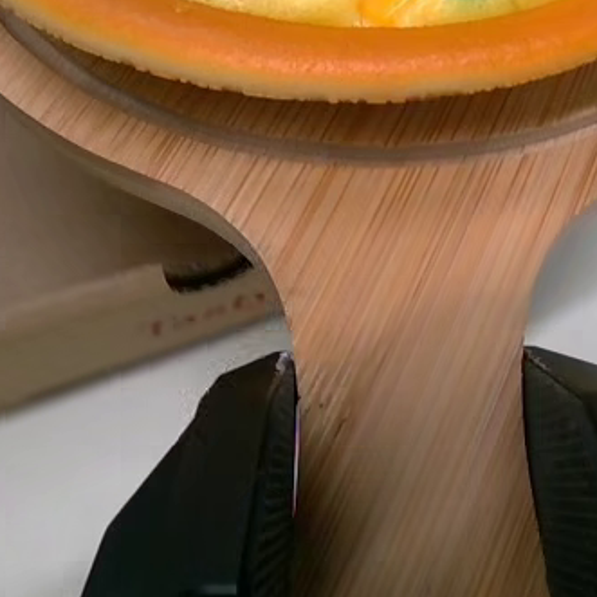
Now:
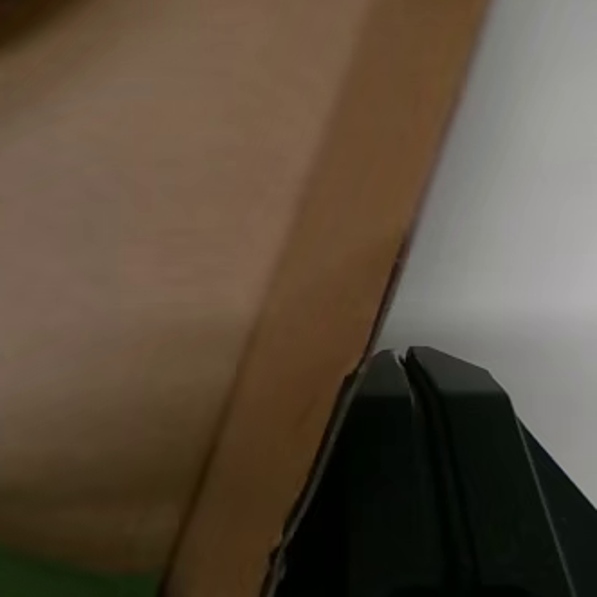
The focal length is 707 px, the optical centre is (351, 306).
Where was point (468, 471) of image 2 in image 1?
on the gripper
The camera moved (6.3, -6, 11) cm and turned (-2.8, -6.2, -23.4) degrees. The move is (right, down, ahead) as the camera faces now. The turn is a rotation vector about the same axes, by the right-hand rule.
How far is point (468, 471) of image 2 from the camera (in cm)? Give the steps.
Match in image 1: it moves with the camera, so can't triangulate
Depth by eye ≈ 6.5 cm
